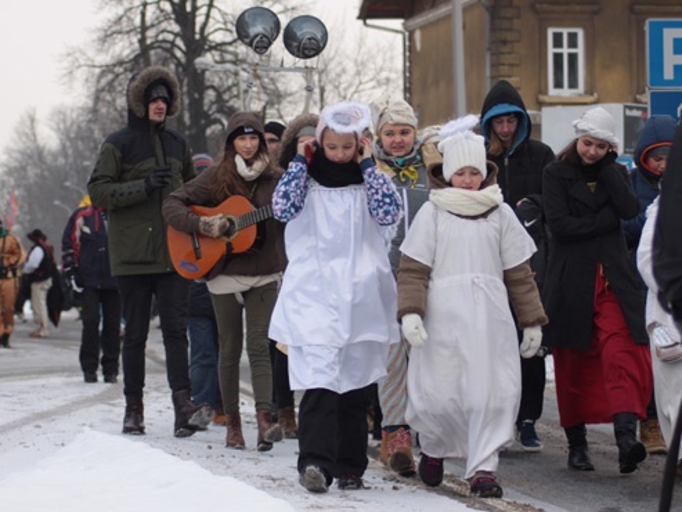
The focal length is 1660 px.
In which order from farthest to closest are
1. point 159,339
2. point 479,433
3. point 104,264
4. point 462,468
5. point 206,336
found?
point 159,339
point 104,264
point 206,336
point 462,468
point 479,433

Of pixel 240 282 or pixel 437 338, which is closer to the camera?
pixel 437 338

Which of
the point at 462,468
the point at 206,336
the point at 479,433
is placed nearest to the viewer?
the point at 479,433

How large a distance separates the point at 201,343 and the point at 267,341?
1.52m

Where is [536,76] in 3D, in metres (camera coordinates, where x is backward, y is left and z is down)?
(-44.29, -5.21, -4.79)

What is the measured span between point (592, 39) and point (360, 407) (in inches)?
1472

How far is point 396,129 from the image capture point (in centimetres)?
945

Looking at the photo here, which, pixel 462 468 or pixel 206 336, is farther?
pixel 206 336

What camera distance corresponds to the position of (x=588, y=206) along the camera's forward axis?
949 cm

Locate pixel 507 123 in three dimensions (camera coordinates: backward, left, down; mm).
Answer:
(-10158, -1017, -810)

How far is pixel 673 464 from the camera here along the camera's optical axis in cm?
405

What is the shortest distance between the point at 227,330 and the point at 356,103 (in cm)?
189

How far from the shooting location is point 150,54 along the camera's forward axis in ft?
175

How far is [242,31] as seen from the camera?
1603 cm

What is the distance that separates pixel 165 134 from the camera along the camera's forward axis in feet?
33.8

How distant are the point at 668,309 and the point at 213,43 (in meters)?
50.3

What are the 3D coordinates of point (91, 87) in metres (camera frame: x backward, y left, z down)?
(-54.21, 8.15, -5.50)

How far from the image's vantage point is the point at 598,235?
9448mm

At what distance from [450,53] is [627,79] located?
18.6 feet

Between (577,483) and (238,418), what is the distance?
6.56ft

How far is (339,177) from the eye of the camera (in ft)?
26.7

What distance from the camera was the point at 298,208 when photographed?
8062mm

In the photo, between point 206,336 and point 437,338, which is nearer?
point 437,338
